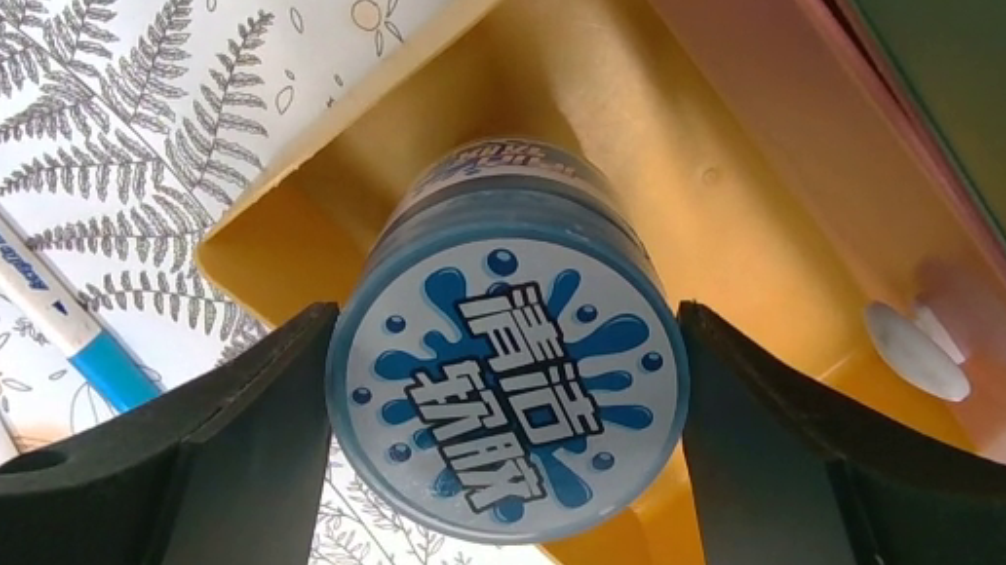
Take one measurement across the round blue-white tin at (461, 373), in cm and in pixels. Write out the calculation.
True size ≈ 6.1 cm
Endpoints: (339, 443), (650, 267)
Apparent size = √((650 - 339)² + (443 - 267)²) = 357 px
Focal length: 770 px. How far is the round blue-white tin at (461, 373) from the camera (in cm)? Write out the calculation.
Distance from the camera = focal length · true size / apparent size = 770 · 6.1 / 357 = 13.2 cm
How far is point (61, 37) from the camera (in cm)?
20.4
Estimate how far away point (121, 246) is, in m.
0.23
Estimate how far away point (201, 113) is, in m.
0.21
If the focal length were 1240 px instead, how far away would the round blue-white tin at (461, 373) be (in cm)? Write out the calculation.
Distance from the camera = focal length · true size / apparent size = 1240 · 6.1 / 357 = 21.2 cm
